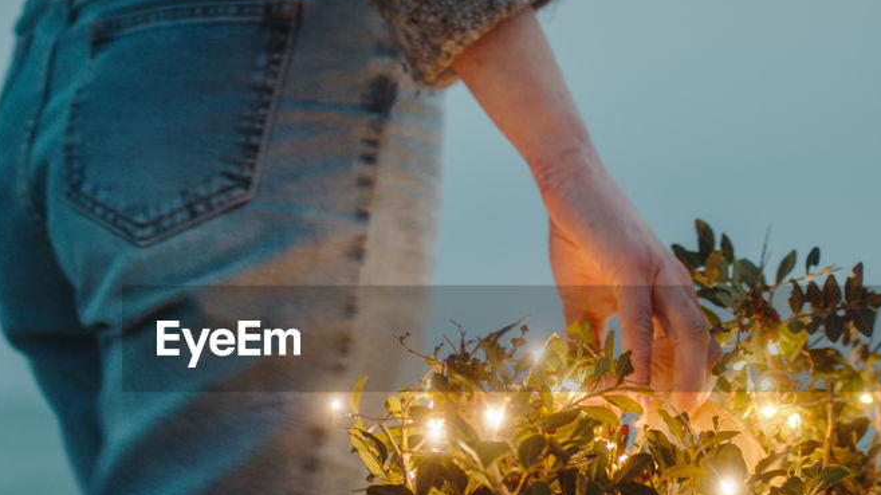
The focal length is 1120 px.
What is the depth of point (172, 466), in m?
0.72
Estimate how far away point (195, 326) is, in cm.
70.6
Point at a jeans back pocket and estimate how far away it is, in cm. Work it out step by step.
Location: (176, 113)
Opposite edges: (95, 220), (260, 0)
Size in pixels = √((260 - 95)² + (220 - 0)²) = 275 px
Actual size ≈ 17.8 cm
Depth = focal length · actual size / size in pixels = 1120 · 17.8 / 275 = 72.5 cm
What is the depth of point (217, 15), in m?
0.73
